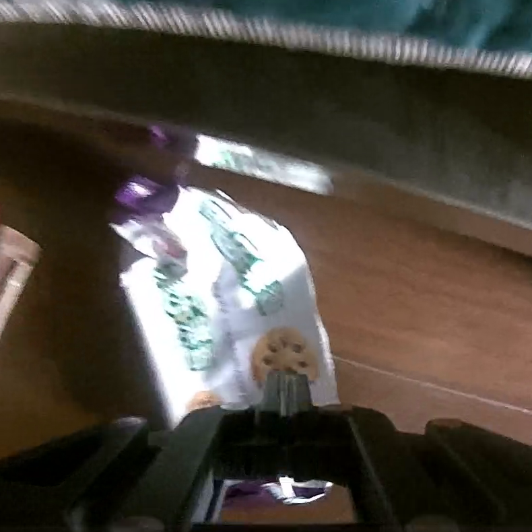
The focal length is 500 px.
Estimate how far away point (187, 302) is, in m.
0.225
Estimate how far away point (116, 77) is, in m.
0.161
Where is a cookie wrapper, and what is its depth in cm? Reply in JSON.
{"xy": [221, 293], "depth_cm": 22.6}
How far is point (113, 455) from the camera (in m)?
0.073
